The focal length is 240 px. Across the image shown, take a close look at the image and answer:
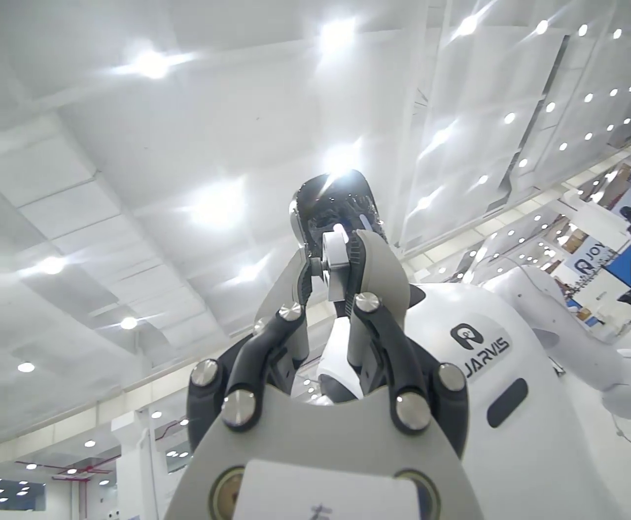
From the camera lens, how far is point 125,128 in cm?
222.9

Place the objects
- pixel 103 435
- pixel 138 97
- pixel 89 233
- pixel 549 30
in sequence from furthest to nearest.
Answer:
pixel 103 435, pixel 549 30, pixel 89 233, pixel 138 97

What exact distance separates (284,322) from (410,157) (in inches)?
161.46

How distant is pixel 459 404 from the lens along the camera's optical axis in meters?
0.06

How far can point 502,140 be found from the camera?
404.4 cm

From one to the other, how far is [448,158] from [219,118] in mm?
3536

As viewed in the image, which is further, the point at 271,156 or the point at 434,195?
the point at 434,195

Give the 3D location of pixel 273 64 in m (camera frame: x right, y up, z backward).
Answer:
(-0.549, 1.949, -2.381)

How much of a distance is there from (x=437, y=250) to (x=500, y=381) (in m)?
5.00

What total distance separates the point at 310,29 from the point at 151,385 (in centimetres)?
562.8

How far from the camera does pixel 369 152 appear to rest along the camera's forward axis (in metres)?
3.40

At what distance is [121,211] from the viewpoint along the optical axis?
2.56 m

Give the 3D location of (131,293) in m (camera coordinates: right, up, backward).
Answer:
(-2.759, -0.626, -3.143)

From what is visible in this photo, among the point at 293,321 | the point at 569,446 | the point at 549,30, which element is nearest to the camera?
the point at 293,321

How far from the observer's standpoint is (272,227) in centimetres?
359.8

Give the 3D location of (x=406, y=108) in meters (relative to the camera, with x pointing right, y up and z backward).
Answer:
(1.088, 1.905, -3.145)

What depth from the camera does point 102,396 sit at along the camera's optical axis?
3622 mm

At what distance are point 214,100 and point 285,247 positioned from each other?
7.352ft

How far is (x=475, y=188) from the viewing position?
179.85 inches

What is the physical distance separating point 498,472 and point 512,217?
19.947ft

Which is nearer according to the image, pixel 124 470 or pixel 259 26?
pixel 259 26

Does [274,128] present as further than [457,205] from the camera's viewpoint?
No

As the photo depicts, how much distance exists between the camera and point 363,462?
0.163ft
